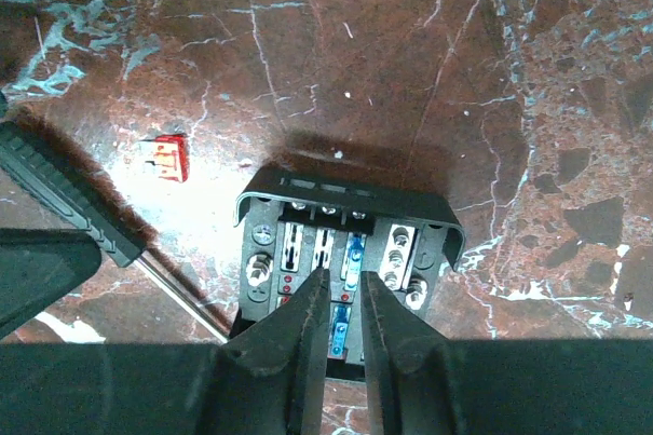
> Would you say the small red fuse is left or right of the gripper? Return JSON.
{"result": "left"}
> Where does the black-handled screwdriver sit, left or right, with respect to the gripper? Return JSON.
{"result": "left"}
> If the end effector travels 0.082 m straight along where it's pointed, does it stop short of the black-handled screwdriver? Return JSON.
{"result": false}
> Distance the end effector must still advance to draw even with the small red fuse (m)? Return JSON.
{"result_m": 0.056}
